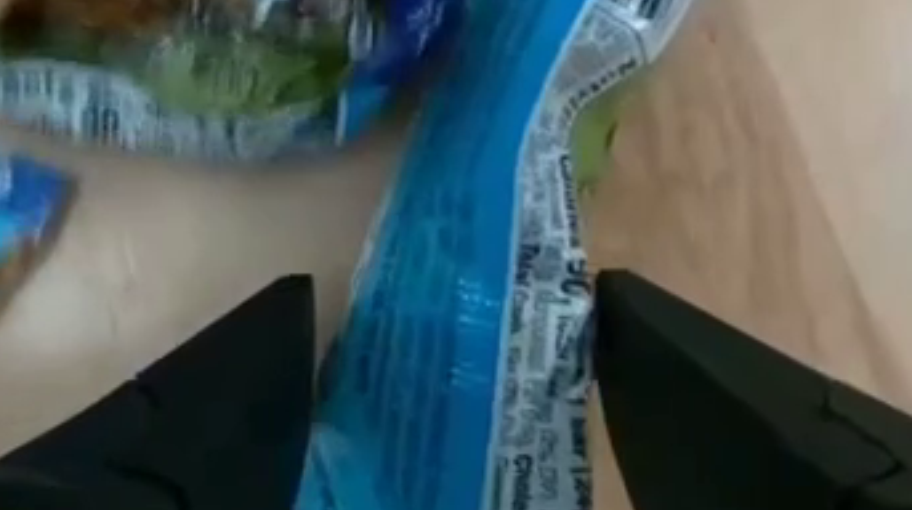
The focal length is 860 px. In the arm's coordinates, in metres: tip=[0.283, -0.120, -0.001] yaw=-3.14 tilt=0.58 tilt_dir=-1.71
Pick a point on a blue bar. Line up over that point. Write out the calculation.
Blue bar: pixel (453, 341)
Spot straight below the gripper: (460, 315)
Offset right in the image ~ -0.004 m
Offset up in the image ~ -0.004 m
Image right, in the arm's axes = (cos(yaw), sin(yaw)) = (cos(-3.14), sin(-3.14)) = (-1.000, -0.002)
Image up, in the arm's axes = (-sin(yaw), cos(yaw)) = (0.002, -1.000)
Move = offset right * image right + offset up * image up = -0.004 * (-1.000, -0.002) + (-0.004) * (0.002, -1.000) = (0.004, 0.004) m
New position = tip + move = (0.283, -0.120) + (0.004, 0.004) = (0.287, -0.116) m
Length of the move = sqrt(0.004**2 + 0.004**2) = 0.006 m
Lined up already (within 0.02 m)? 0.006 < 0.02, so yes
